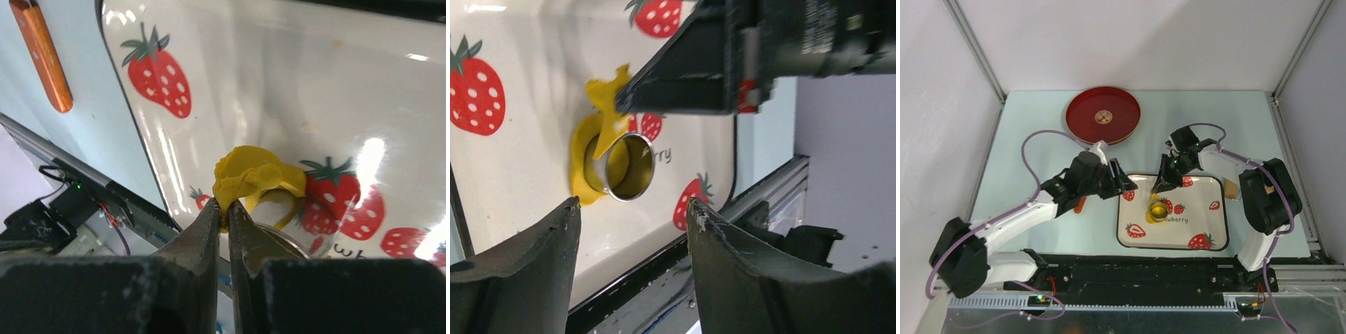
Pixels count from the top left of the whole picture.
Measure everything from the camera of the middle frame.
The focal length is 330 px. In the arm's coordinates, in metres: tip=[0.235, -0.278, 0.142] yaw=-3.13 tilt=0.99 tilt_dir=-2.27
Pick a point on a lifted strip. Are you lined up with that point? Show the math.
Lifted strip: at (603, 107)
Where the gripper would land if lowered straight down: (505, 168)
Error right in the image ~ 0.061 m
Error up in the image ~ 0.043 m
Image right, in the arm's axes = (cos(yaw), sin(yaw)) = (cos(-3.13), sin(-3.13)) = (-1.000, -0.012)
Image up, in the arm's axes = (-sin(yaw), cos(yaw)) = (0.012, -1.000)
Move = error right * image right + error up * image up = 0.061 * (-1.000, -0.012) + 0.043 * (0.012, -1.000) = (-0.060, -0.044) m
Goal = tip + move = (0.235, -0.278) + (-0.060, -0.044) = (0.175, -0.322) m
Length of the move = sqrt((-0.060)**2 + (-0.044)**2) = 0.074 m
Lined up (within 0.02 m)? 0.074 >= 0.02, so no
